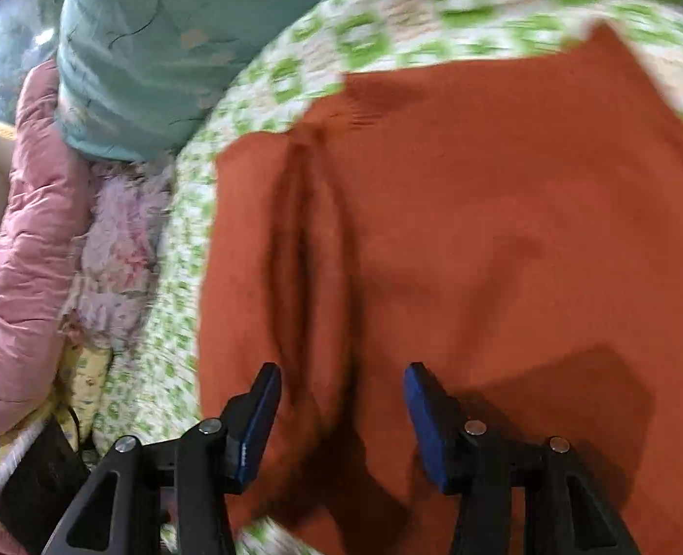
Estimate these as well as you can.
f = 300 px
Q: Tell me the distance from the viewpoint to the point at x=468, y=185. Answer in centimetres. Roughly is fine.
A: approx. 13 centimetres
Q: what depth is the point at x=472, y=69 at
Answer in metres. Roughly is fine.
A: approx. 0.12 metres
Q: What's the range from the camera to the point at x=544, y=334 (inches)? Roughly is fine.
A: approx. 4 inches
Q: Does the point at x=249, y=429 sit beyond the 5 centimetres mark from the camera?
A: yes
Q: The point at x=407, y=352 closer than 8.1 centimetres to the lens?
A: no
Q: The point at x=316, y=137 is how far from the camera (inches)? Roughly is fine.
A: approx. 8 inches
